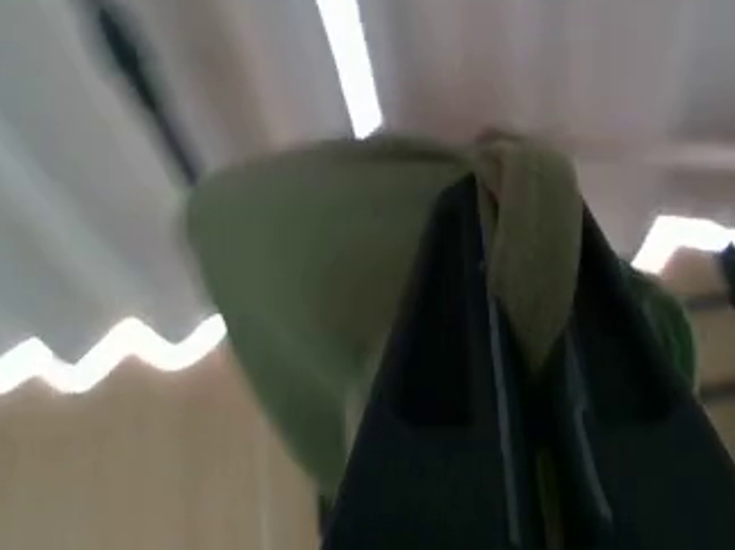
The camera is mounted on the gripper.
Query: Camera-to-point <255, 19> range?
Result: That's 31.9 inches.
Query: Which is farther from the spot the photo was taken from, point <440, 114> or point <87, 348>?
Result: Point <87, 348>, it's more distant.
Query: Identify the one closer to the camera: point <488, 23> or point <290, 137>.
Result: Point <488, 23>.
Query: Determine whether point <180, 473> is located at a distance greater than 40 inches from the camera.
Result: yes
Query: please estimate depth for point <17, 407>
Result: 54.1 inches.
